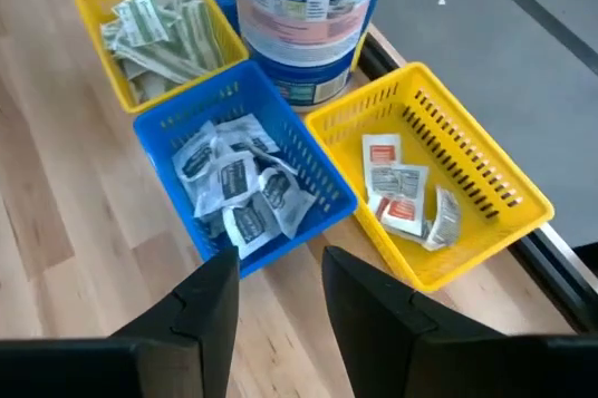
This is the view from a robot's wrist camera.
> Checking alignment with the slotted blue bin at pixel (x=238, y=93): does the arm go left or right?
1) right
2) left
2
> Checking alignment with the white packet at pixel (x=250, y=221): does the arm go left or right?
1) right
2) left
2
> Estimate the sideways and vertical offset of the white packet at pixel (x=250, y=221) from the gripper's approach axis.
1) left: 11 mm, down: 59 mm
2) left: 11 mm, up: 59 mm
1
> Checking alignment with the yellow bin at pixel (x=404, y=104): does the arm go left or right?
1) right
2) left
1
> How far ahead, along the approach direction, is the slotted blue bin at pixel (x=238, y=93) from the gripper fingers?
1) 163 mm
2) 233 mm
2
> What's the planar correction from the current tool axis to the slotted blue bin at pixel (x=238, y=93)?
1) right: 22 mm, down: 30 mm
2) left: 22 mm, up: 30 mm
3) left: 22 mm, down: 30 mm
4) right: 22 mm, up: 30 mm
2
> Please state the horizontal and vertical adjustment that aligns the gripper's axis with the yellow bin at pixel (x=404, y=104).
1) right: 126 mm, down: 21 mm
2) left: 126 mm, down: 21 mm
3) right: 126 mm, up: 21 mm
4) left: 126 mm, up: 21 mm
3
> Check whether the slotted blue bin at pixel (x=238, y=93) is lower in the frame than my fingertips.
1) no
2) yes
1
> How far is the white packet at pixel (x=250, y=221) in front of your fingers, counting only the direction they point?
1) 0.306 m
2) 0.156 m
2
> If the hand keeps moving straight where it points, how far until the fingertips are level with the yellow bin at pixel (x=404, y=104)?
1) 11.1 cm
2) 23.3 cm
2
